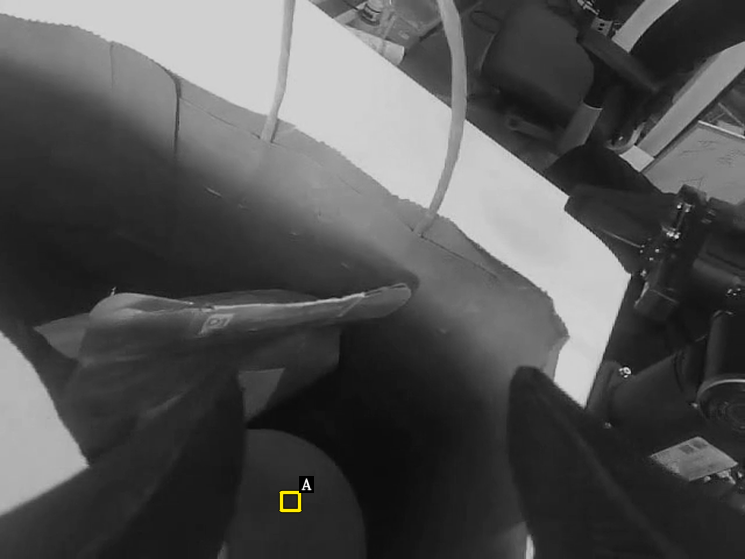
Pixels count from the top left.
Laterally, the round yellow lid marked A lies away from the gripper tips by 3.4cm to the left.
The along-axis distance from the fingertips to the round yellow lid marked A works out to 7.9cm.
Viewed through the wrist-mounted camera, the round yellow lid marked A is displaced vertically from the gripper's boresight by 10.0cm down.
